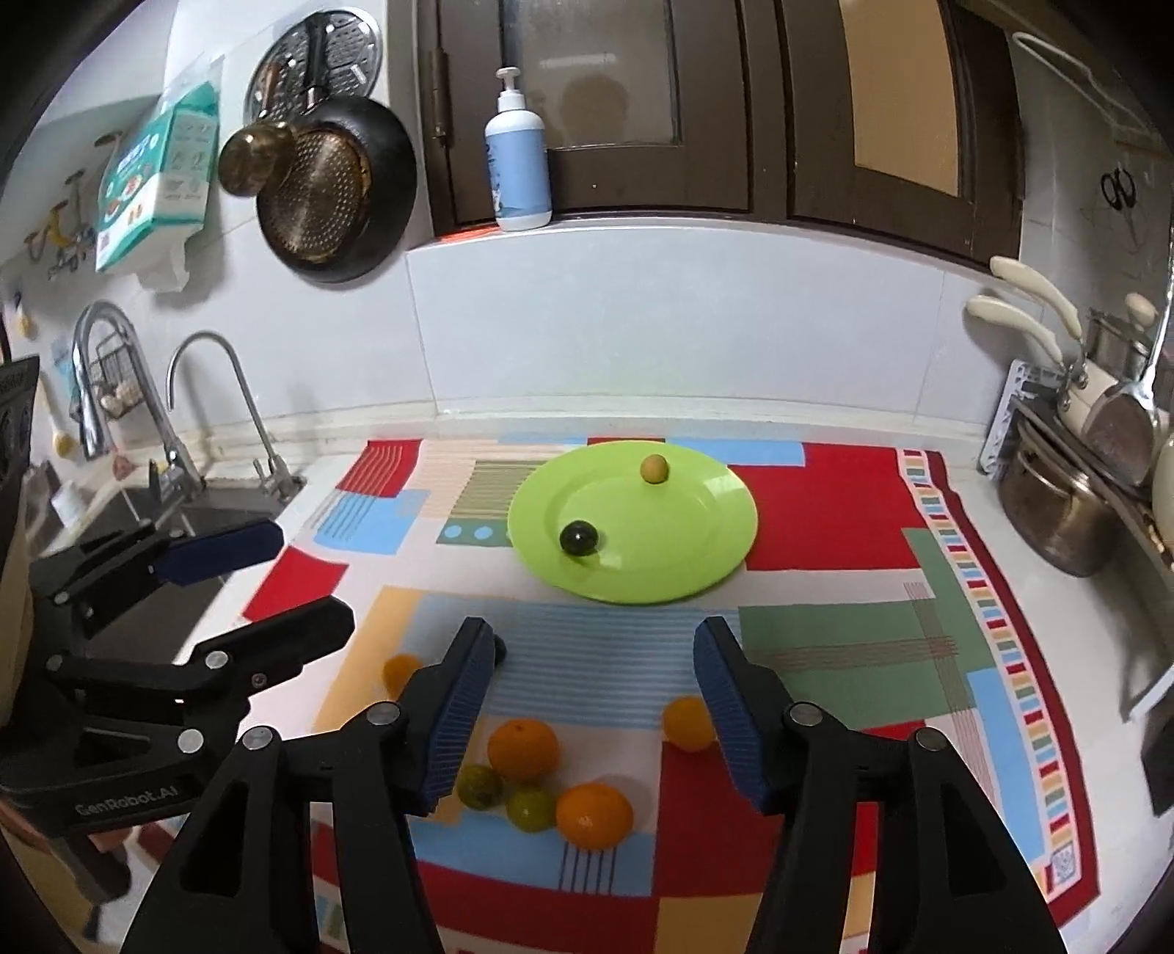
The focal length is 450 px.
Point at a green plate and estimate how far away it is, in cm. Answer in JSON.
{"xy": [670, 538], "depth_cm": 38.3}
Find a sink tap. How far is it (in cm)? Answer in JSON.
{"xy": [279, 481], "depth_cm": 48.7}
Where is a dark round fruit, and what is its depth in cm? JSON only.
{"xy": [580, 538], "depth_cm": 35.9}
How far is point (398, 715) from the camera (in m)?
0.073
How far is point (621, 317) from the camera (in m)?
0.431
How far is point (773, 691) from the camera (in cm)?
8.4
